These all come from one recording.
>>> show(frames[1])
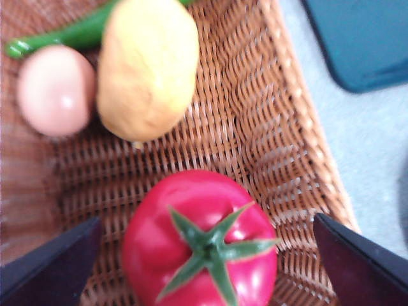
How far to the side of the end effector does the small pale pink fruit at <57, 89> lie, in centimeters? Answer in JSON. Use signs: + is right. {"right_cm": -9.0}
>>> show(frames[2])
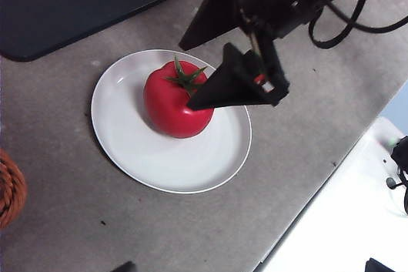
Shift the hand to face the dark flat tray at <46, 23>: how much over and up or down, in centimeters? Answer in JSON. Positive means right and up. {"right_cm": -23.3, "up_cm": 10.4}
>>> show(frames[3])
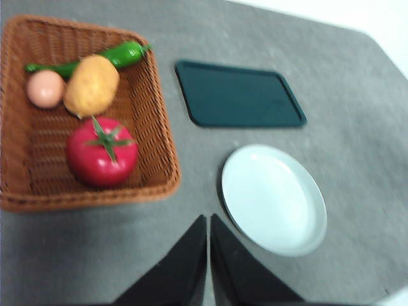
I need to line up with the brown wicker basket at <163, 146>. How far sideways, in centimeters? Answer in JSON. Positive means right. {"right_cm": -6.1}
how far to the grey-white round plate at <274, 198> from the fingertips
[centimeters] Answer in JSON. {"result_cm": 36.6}
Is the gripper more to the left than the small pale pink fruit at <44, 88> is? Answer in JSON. {"result": false}
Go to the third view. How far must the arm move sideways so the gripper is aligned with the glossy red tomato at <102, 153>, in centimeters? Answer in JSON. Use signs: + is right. {"right_cm": -11.6}
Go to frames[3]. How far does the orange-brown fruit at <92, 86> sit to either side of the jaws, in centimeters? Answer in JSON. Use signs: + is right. {"right_cm": -14.7}
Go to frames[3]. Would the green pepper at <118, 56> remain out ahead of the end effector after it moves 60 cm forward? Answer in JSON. {"result": false}
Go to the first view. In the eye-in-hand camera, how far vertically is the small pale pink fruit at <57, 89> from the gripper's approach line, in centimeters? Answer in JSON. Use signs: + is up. {"up_cm": 4.6}
